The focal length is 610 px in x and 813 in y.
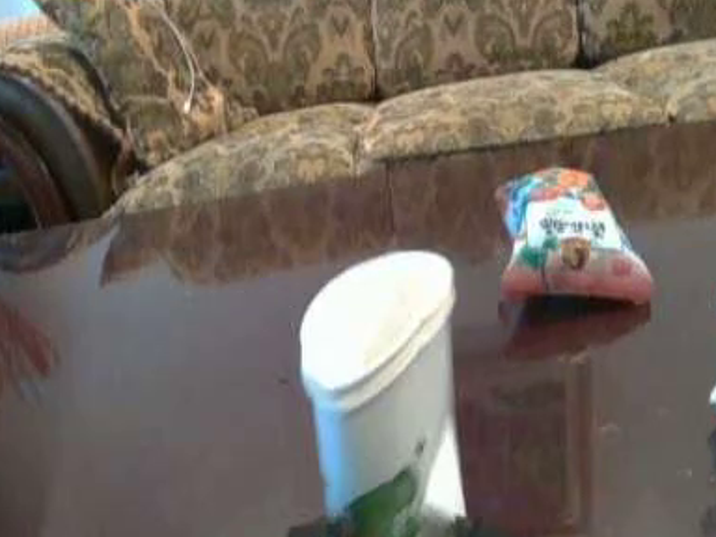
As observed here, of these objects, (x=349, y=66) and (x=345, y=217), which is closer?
(x=345, y=217)

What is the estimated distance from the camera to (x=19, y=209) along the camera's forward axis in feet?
4.11

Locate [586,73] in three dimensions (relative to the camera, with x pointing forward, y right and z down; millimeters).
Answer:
(1440, 528, -336)

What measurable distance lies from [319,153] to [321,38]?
1.728 feet

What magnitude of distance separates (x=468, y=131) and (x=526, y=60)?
1.880 feet

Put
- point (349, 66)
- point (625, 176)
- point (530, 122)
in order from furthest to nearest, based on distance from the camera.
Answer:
1. point (349, 66)
2. point (530, 122)
3. point (625, 176)

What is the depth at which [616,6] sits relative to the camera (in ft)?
5.02

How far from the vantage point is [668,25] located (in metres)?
1.51

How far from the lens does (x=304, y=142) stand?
1229 millimetres

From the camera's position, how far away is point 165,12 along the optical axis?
150.6 cm

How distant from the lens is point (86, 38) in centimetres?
130.5

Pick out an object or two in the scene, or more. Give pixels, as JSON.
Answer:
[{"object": "small white cup", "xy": [386, 422]}]

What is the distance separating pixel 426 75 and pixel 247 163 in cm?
61.2

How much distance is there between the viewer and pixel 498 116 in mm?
1116

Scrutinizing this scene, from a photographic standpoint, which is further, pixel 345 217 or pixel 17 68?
pixel 17 68

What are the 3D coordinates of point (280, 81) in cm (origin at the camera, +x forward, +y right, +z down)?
(163.9, -20.4, -36.8)

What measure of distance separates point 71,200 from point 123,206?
11.9 cm

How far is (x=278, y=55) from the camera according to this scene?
1.64 m
